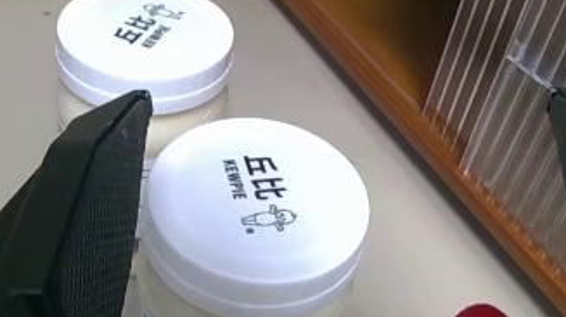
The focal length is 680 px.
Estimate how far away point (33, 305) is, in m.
0.067
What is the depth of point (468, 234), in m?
0.285
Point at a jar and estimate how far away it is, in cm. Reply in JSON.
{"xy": [134, 35], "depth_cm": 19.8}
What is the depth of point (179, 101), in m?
0.193
